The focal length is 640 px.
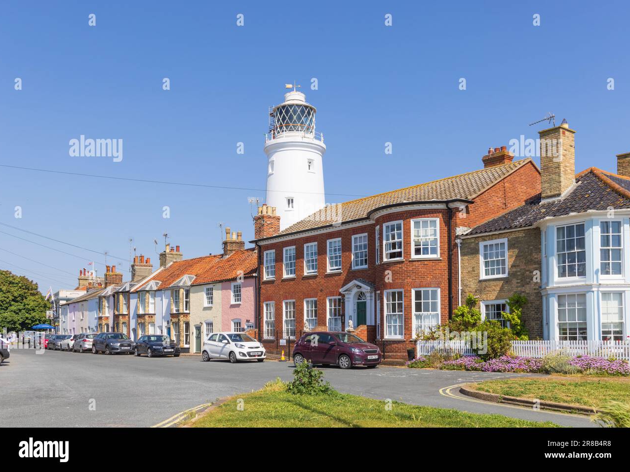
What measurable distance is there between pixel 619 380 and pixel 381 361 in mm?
11915

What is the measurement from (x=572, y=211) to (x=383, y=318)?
10280mm

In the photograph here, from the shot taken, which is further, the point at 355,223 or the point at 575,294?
the point at 355,223

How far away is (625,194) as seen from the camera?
23.7 meters

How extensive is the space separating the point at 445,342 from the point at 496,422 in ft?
56.6

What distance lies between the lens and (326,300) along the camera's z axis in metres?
35.4

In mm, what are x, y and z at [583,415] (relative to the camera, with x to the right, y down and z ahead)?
(5198, 3481, 12305)

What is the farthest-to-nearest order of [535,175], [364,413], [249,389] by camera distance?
[535,175], [249,389], [364,413]

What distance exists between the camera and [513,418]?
427 inches

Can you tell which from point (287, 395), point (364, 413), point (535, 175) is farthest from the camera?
point (535, 175)

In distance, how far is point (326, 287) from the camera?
35.6 meters

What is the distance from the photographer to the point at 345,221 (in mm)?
34469

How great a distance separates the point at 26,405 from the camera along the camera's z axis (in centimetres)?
1395

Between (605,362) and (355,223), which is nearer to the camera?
(605,362)

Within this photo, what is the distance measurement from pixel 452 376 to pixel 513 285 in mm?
6837

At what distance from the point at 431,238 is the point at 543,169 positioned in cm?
571

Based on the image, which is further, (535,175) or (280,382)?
(535,175)

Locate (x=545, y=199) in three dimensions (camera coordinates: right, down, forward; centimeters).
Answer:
(997, -160, 2750)

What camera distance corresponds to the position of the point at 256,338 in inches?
1585

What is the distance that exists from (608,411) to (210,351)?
27.6 metres

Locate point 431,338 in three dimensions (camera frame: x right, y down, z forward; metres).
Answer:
(5.14, 4.50, 27.97)

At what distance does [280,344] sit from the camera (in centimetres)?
3778

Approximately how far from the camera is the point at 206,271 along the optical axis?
1951 inches
